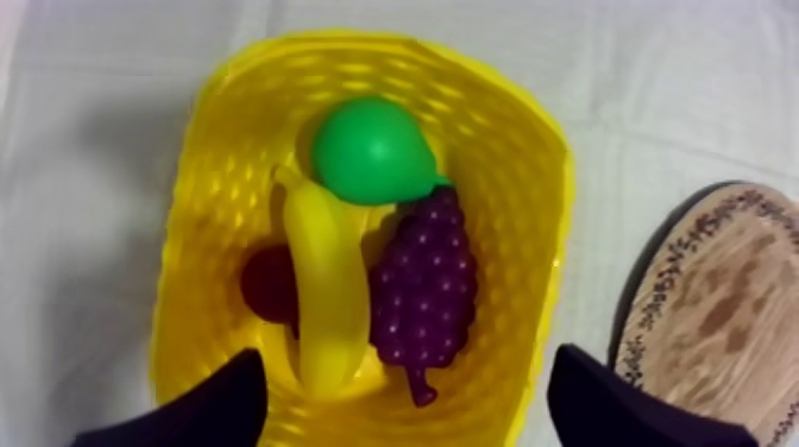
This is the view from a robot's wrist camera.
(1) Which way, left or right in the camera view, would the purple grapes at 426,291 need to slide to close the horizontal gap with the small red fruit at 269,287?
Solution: Left.
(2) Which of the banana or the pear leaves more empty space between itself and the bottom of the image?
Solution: The pear.
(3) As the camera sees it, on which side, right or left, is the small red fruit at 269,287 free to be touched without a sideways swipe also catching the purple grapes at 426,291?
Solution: Left.
